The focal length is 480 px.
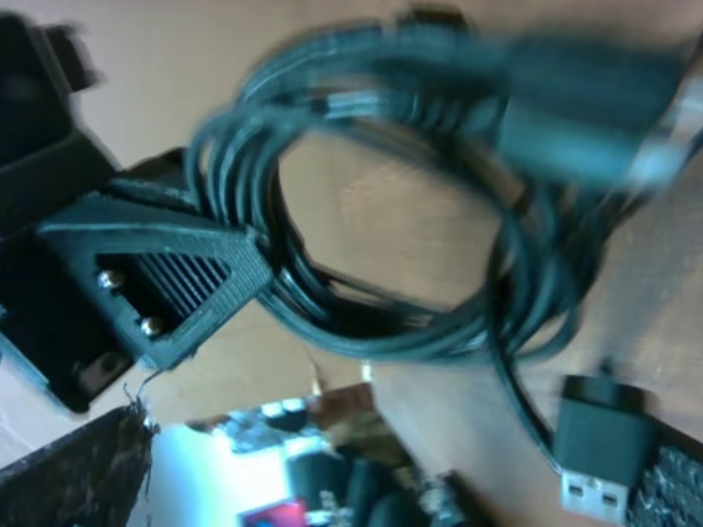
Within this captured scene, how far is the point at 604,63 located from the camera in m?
0.066

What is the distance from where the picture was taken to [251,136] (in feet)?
0.339

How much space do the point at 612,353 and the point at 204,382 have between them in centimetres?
77.3

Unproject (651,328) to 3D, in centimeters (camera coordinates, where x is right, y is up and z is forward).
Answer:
(14.0, -3.0, 21.0)

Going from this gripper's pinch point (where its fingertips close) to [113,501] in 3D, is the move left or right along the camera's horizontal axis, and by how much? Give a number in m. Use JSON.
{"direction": "left", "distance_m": 0.049}

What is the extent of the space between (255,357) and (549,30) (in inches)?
30.79

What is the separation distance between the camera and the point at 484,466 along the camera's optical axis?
17.03 inches

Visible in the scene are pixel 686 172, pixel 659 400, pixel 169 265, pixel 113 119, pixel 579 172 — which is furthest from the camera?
pixel 113 119

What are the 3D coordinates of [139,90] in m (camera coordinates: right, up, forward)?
(-0.323, 0.267, 0.754)

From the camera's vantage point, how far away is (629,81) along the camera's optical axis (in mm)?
64

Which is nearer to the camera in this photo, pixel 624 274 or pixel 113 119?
pixel 624 274

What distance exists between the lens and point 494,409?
389 mm

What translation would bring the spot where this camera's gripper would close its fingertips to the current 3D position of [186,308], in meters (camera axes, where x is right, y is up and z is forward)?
(-0.059, 0.020, 0.059)

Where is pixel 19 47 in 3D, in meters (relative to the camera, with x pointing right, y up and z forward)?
(-0.105, 0.069, 0.159)

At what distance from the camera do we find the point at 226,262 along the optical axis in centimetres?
13.7

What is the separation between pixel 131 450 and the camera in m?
0.090

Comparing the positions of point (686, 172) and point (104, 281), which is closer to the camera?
point (104, 281)

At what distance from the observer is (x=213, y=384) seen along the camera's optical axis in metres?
0.884

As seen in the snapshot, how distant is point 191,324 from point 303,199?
0.755m

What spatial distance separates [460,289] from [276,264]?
0.989 ft

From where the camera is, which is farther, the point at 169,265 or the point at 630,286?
the point at 630,286

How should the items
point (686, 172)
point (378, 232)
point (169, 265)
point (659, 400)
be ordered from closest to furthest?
point (169, 265)
point (686, 172)
point (659, 400)
point (378, 232)

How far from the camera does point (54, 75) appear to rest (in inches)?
6.69

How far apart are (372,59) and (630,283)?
0.637 feet

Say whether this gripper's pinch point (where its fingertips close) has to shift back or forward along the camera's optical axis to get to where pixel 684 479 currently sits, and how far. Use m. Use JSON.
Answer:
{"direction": "back", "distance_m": 0.023}

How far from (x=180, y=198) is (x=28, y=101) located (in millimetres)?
69

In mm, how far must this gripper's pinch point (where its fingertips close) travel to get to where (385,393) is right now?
703
